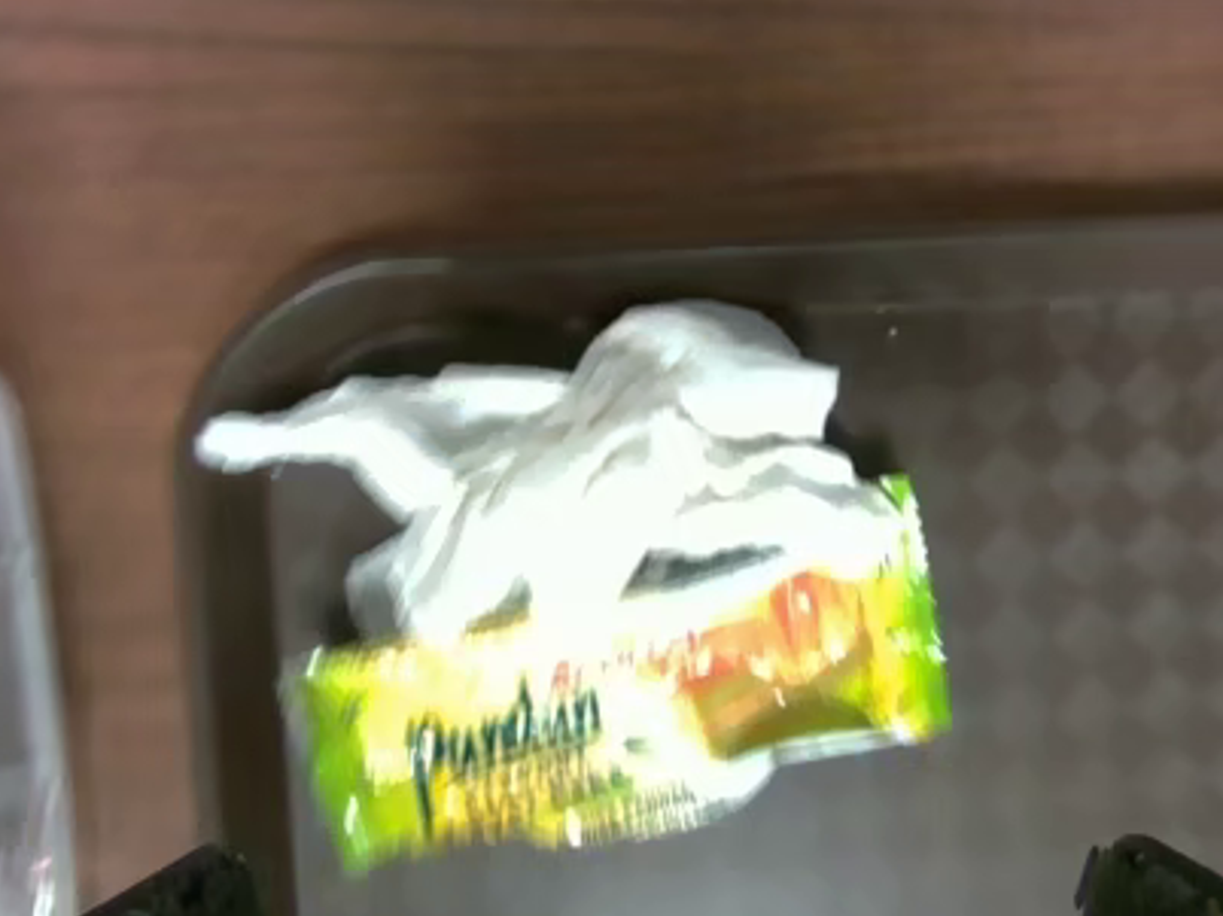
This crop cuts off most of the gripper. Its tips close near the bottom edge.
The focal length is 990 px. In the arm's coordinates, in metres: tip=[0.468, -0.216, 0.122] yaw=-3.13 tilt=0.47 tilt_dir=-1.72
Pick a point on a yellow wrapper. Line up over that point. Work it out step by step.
Yellow wrapper: pixel (527, 734)
Where the gripper would land: (620, 713)
Offset right in the image ≈ -0.018 m
Offset up in the image ≈ -0.004 m
Image right, in the arm's axes = (cos(yaw), sin(yaw)) = (cos(-3.13), sin(-3.13)) = (-1.000, -0.012)
Image up, in the arm's axes = (-sin(yaw), cos(yaw)) = (0.012, -1.000)
Move = offset right × image right + offset up × image up = -0.018 × (-1.000, -0.012) + (-0.004) × (0.012, -1.000) = (0.018, 0.004) m
Target = tip + move = (0.468, -0.216) + (0.018, 0.004) = (0.486, -0.212) m
Distance to move = √(0.018² + 0.004²) = 0.018 m
Already lined up (within 0.02 m)? 0.018 < 0.02, so yes
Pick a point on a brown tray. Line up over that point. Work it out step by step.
Brown tray: pixel (1212, 415)
Where the gripper would land: (620, 713)
Offset right in the image ≈ 0.131 m
Offset up in the image ≈ 0.063 m
Image right, in the arm's axes = (cos(yaw), sin(yaw)) = (cos(-3.13), sin(-3.13)) = (-1.000, -0.012)
Image up, in the arm's axes = (-sin(yaw), cos(yaw)) = (0.012, -1.000)
Move = offset right × image right + offset up × image up = 0.131 × (-1.000, -0.012) + 0.063 × (0.012, -1.000) = (-0.130, -0.065) m
Target = tip + move = (0.468, -0.216) + (-0.130, -0.065) = (0.338, -0.281) m
Distance to move = √((-0.130)² + (-0.065)²) = 0.145 m
Already lined up (within 0.02 m)? 0.145 ≥ 0.02, so no
